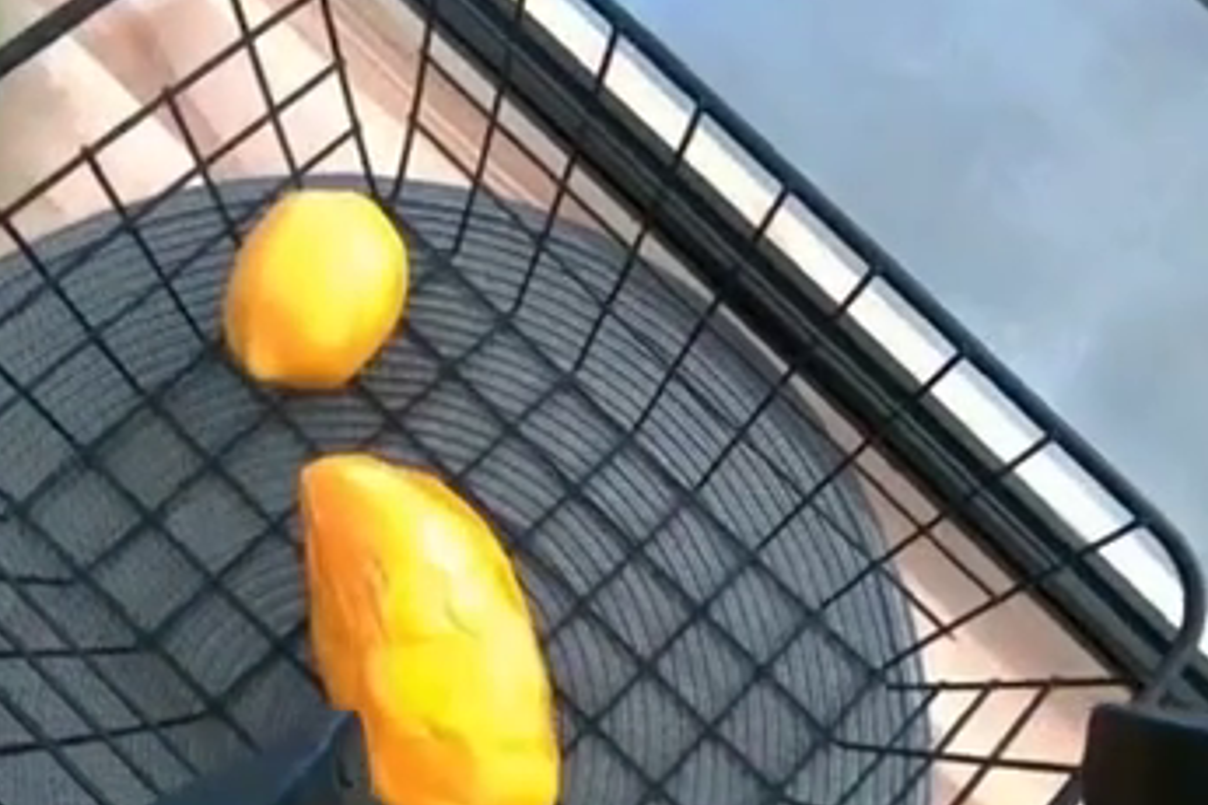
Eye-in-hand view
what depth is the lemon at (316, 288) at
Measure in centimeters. 33.7 cm.
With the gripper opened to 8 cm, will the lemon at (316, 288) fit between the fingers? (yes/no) Yes.
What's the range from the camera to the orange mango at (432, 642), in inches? 11.8 in.
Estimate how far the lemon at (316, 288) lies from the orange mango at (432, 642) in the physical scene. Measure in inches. 4.6 in.
